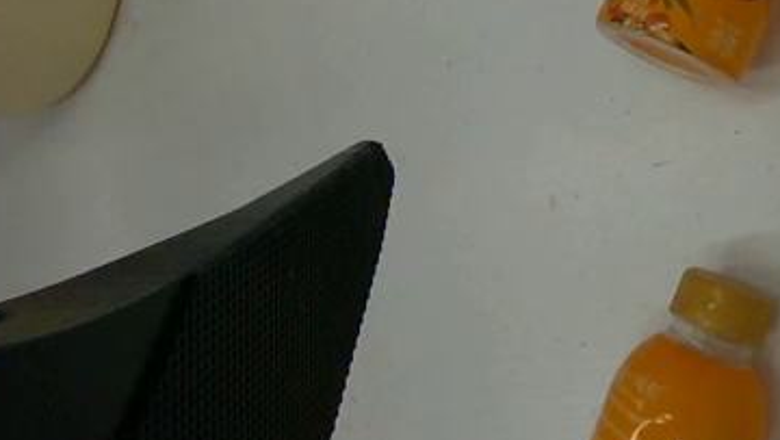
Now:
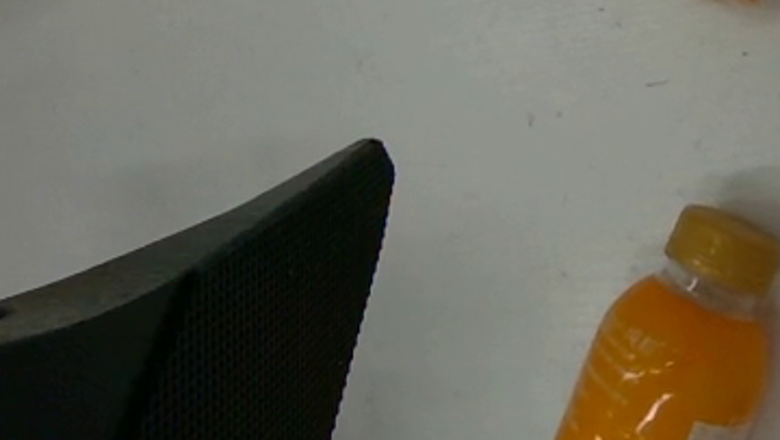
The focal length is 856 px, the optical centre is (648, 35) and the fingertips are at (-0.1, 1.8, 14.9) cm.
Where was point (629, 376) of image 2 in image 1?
[637, 421]
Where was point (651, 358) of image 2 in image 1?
[657, 403]
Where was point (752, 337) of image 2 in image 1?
[751, 383]
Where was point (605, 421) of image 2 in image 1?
out of view
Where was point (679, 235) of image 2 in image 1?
[682, 292]
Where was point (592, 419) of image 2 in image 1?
out of view
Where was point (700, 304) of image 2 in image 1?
[703, 353]
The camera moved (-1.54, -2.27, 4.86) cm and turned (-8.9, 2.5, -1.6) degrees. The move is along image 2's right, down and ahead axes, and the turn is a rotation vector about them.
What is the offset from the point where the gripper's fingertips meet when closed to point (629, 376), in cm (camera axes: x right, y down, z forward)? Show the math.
Match in image 1: (637, 421)
Lens distortion: small
Corrected for the turn = (637, 421) rotated by (8.9, -2.5, 1.6) degrees = (593, 270)
Disparity in y = 270 - 376 = -106 px
Pixels from centre = 270 - 35 = 235 px
Depth = (focal length * move down - pixels from centre * move ahead) / disparity = (856 * (-2.27) - 235 * 4.86) / (-106) = (-1943.12 - 1142.1) / (-106) = -3085.22 / (-106) = 29.1 cm
Right of the camera = (x - centre x) * depth / focal length = (629 - 648) * 29.1 / 856 = -0.6 cm
Down from the camera = (y - centre y) * depth / focal length = (376 - 35) * 29.1 / 856 = 11.6 cm
Offset = (right, down, depth) - fingertips = (-0.6, 11.6, 29.1) - (-0.1, 1.8, 14.9) = (-0.5, 9.8, 14.2) cm
Between the fingers? no
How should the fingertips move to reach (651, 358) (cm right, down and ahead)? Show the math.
Match in image 1: (657, 403)
Lens distortion: small
Corrected for the turn = (657, 403) rotated by (8.9, -2.5, 1.6) degrees = (612, 254)
Disparity in y = 254 - 358 = -104 px
Pixels from centre = 254 - 35 = 219 px
Depth = (focal length * move down - pixels from centre * move ahead) / disparity = (856 * (-2.27) - 219 * 4.86) / (-104) = (-1943.12 - 1064.34) / (-104) = -3007.46 / (-104) = 28.9 cm
Right of the camera = (x - centre x) * depth / focal length = (651 - 648) * 28.9 / 856 = 0.1 cm
Down from the camera = (y - centre y) * depth / focal length = (358 - 35) * 28.9 / 856 = 10.9 cm
Offset = (right, down, depth) - fingertips = (0.1, 10.9, 28.9) - (-0.1, 1.8, 14.9) = (0.2, 9.1, 14.0) cm
Between the fingers? no
